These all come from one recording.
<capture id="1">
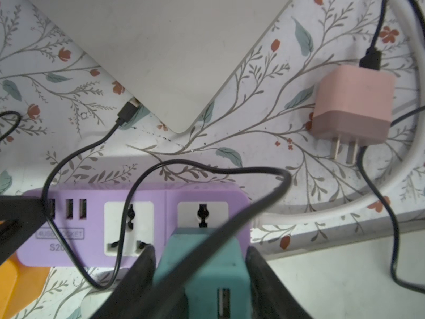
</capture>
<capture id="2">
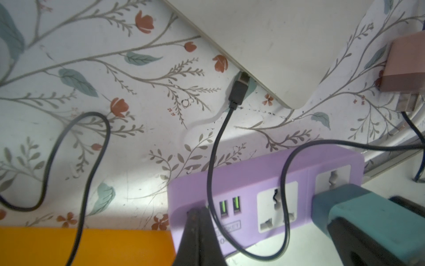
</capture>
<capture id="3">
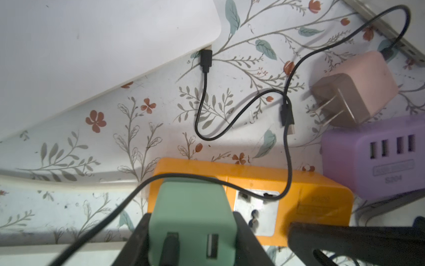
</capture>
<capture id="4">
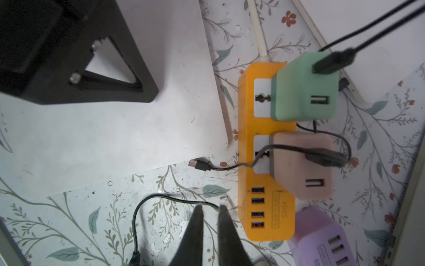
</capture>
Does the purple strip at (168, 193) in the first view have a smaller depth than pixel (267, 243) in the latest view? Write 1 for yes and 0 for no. 1
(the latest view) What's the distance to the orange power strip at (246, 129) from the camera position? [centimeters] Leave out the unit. 14.1
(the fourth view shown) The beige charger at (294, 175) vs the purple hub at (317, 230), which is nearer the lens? beige charger
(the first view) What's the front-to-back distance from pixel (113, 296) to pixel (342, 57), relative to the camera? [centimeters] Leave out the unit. 9.4
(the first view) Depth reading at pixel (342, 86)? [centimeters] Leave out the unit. 12.9
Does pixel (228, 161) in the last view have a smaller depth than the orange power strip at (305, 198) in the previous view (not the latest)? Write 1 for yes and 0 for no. 0
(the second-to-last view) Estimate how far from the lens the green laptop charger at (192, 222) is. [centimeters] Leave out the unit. 7.4
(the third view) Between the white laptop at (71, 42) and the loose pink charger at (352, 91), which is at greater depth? loose pink charger
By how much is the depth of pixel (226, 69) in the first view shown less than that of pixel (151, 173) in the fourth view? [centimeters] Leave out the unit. 3.1
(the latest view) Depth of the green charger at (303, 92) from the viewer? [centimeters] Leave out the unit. 9.5
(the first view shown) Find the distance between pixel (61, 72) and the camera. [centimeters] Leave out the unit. 14.6
